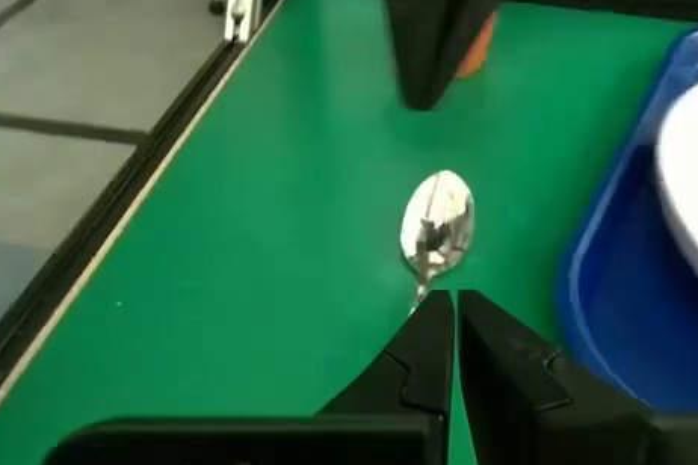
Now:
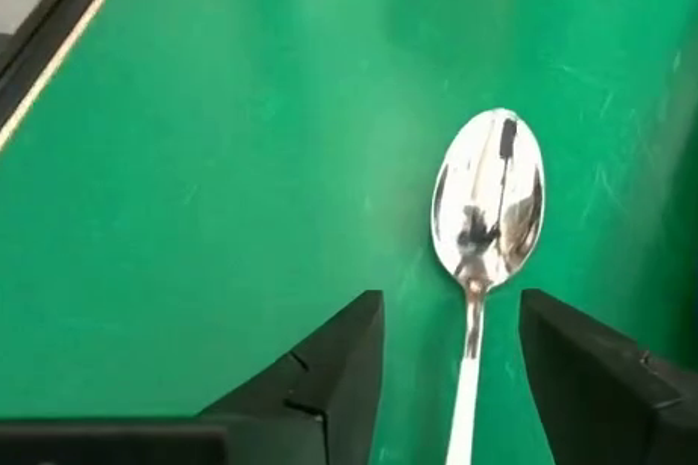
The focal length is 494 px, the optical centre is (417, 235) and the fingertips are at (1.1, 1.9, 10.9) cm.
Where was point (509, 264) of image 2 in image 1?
[448, 258]
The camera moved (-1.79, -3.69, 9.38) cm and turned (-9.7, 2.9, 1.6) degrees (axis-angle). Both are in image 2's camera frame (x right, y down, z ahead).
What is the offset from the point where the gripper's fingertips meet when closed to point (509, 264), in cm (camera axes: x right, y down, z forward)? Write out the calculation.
Same point in image 1: (448, 258)
Lens distortion: small
With the camera's turn undone = (448, 258) rotated by (9.7, -2.9, -1.6) degrees = (422, 174)
Disparity in y = 174 - 264 = -90 px
Pixels from centre = 174 - 235 = -61 px
Depth = (focal length * move down - pixels from centre * move ahead) / disparity = (494 * (-3.69) - (-61) * 9.38) / (-90) = (-1822.86 - (-572.18)) / (-90) = -1250.68 / (-90) = 13.9 cm
Right of the camera = (x - centre x) * depth / focal length = (509 - 417) * 13.9 / 494 = 2.6 cm
Down from the camera = (y - centre y) * depth / focal length = (264 - 235) * 13.9 / 494 = 0.8 cm
From the fingertips = (right, down, depth) - fingertips = (2.6, 0.8, 13.9) - (1.1, 1.9, 10.9) = (1.5, -1.1, 3.0) cm
Between the fingers? no
